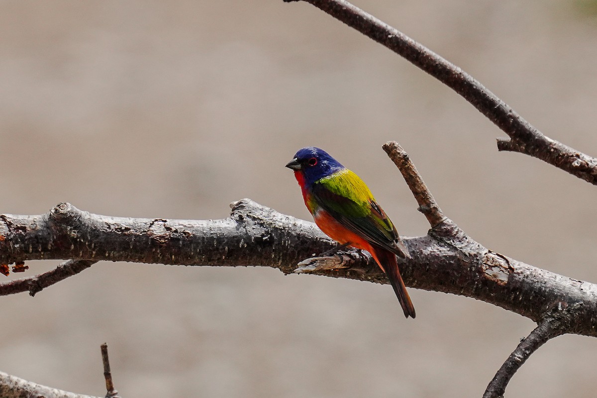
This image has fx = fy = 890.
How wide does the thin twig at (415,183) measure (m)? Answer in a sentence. Side to side, the width of the thin twig at (415,183) is about 0.009 m.
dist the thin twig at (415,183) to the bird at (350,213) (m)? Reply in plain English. Straight-line distance, the thin twig at (415,183) to the bird at (350,213): 0.043 m.
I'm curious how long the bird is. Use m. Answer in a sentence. Measured along its longest side, the bird is about 0.124 m.
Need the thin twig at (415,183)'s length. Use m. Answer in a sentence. Along its longest axis, the thin twig at (415,183) measures 0.058 m.
